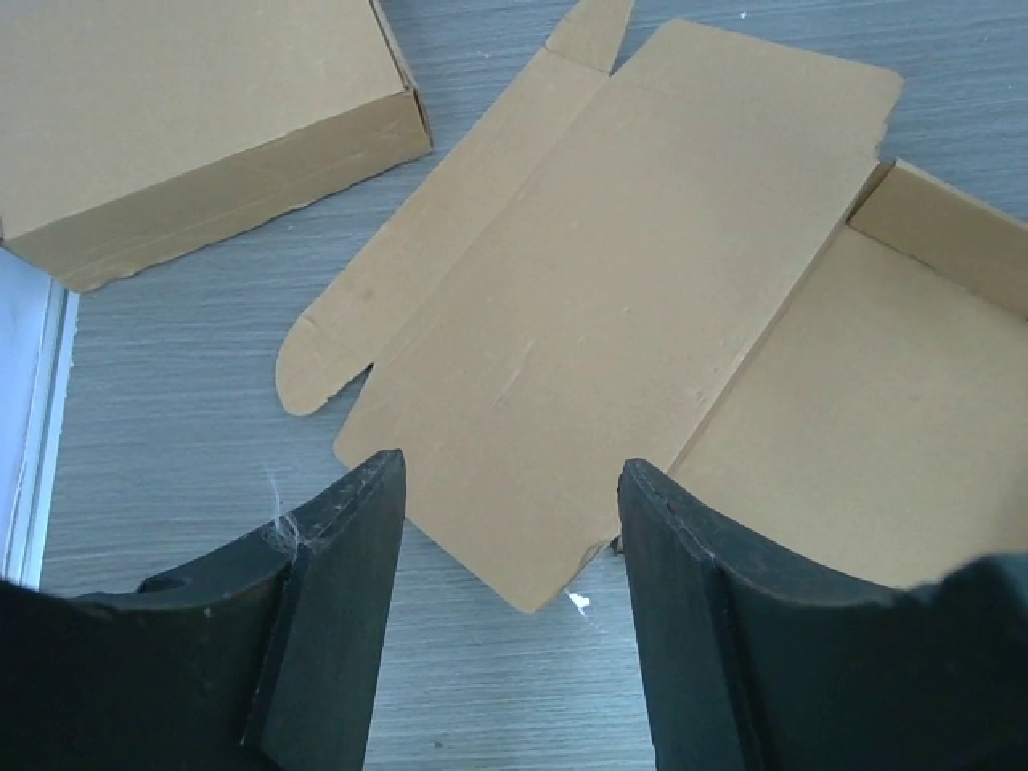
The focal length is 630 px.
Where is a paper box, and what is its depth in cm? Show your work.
Pixel: (680, 272)
Opposite edges: (510, 603), (899, 166)
Size in pixels = √((899 − 510)² + (603 − 166)²) = 585 px
Real size ≈ 31.2 cm
Distance = focal length × real size ÷ size in pixels = 630 × 31.2 ÷ 585 = 33.6 cm
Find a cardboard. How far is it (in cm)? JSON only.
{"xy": [169, 127], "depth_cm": 37.5}
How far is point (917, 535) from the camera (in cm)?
34.5
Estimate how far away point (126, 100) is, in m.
0.382
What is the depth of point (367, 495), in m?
0.115
